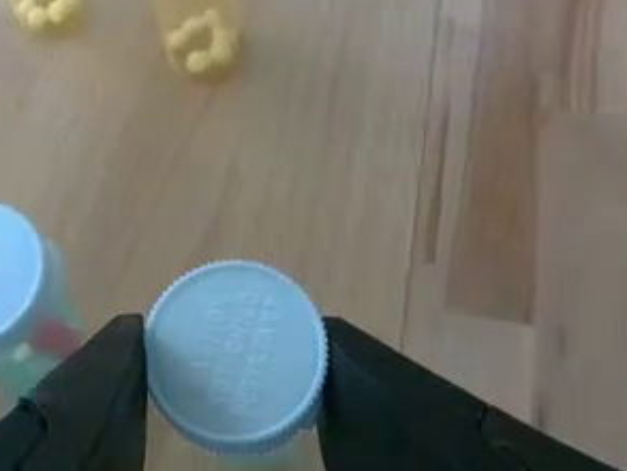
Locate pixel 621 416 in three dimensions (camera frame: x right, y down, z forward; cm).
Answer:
(12.4, 7.4, 31.3)

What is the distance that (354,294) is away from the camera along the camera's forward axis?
174 mm

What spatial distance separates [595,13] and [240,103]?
284 millimetres

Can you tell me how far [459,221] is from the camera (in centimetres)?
34.8

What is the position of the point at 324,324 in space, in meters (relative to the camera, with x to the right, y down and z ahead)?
(0.001, 0.013, 0.101)

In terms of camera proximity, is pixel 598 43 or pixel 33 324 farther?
pixel 598 43

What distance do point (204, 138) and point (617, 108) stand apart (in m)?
0.263

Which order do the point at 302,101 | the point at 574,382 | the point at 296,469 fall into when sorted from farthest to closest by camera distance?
the point at 574,382, the point at 302,101, the point at 296,469

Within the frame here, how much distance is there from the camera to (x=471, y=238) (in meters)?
0.345

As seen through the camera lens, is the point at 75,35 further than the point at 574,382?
No

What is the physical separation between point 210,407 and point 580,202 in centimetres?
29.9

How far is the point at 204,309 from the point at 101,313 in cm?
7.8

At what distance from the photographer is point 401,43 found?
208 millimetres

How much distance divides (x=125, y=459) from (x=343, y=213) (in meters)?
0.116

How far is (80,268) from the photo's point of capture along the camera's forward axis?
0.565 feet

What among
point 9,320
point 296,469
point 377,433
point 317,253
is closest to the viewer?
point 377,433

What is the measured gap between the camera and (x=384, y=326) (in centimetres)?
17.1

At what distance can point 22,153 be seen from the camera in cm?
18.7

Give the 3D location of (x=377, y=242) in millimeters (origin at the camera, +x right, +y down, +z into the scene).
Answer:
(15, 2, 180)

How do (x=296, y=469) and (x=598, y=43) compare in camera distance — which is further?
(x=598, y=43)

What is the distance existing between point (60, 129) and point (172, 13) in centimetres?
4.6

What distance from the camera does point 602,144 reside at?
0.371m

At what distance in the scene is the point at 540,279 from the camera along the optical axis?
33.8 centimetres
